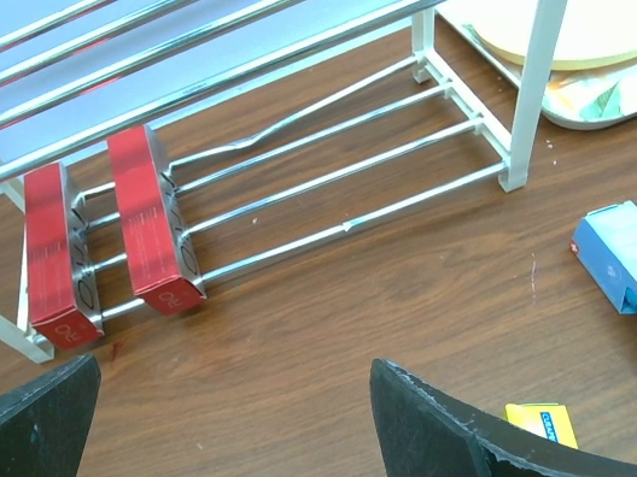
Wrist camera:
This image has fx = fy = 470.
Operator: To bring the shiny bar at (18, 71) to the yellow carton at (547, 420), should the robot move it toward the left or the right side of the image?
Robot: Right.
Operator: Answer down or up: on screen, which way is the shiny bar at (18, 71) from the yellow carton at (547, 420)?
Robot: Up.
